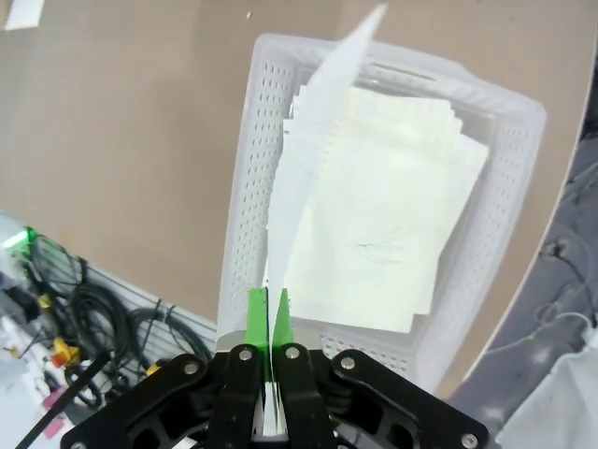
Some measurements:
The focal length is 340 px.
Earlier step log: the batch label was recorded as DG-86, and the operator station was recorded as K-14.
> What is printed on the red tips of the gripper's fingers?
The fingertips are green, not red.
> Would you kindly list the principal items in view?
The view includes a gripper, a plastic basket, a stack of pale sheets, a brown surface and several cables.
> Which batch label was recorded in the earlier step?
The recorded batch label was DG-86.
> Does the camera see the spot at (547, 322) from a shorter distance than the basket at (246, 215)?
Nope
> Distance, the basket at (246, 215) to the spot at (547, 322)? Roughly is fine.
~142cm
> From where this photo was taken, how far away is the spot at (21, 284)? Roughly is fine.
~82cm
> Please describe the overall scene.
A black gripper with coloured fingertips holds a thin white sheet above a perforated plastic container on a brown surface. The container holds a loose stack of pale sheets. Tangled dark cables lie to the lower left, and a grey floor with thin cables is visible to the right.
